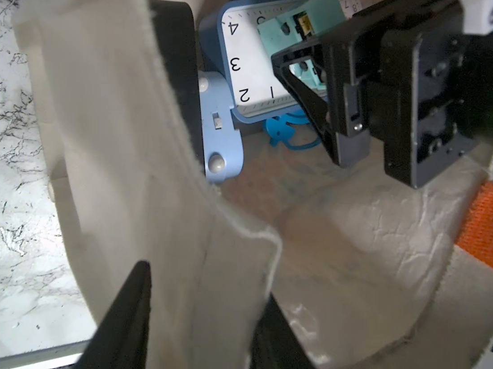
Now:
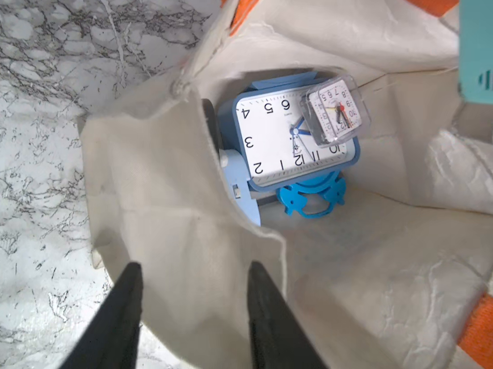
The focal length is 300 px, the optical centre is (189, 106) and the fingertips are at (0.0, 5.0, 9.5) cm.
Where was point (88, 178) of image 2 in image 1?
[39, 101]
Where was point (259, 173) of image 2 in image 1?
[245, 101]
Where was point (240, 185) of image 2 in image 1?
[222, 114]
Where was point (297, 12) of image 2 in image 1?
out of view
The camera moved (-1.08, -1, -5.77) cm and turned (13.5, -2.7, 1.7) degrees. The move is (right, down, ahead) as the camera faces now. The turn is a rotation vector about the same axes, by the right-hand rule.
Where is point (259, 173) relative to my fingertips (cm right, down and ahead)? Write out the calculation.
Same point in image 1: (245, 101)
Lens distortion: small
Without the rotation = (245, 101) rotated by (-13.5, 2.7, -1.7) degrees = (262, 171)
Shift in x = 262 − 259 = 3 px, too small to triangulate
Depth ≈ 30.9 cm
Right of the camera ≈ 7.2 cm
Down from the camera ≈ 6.5 cm
Offset = (right, down, depth) − fingertips = (7.2, 6.5, 30.9) − (0.0, 5.0, 9.5) = (7.2, 1.5, 21.4) cm
Between the fingers? no
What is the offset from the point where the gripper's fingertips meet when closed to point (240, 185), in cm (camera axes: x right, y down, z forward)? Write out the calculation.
Same point in image 1: (222, 114)
Lens distortion: small
Without the rotation = (222, 114) rotated by (-13.5, 2.7, -1.7) degrees = (239, 186)
Shift in x = 239 − 240 = -1 px, too small to triangulate
Depth ≈ 27.4 cm
Right of the camera ≈ 4.7 cm
Down from the camera ≈ 6.8 cm
Offset = (right, down, depth) − fingertips = (4.7, 6.8, 27.4) − (0.0, 5.0, 9.5) = (4.7, 1.8, 17.9) cm
Between the fingers? no
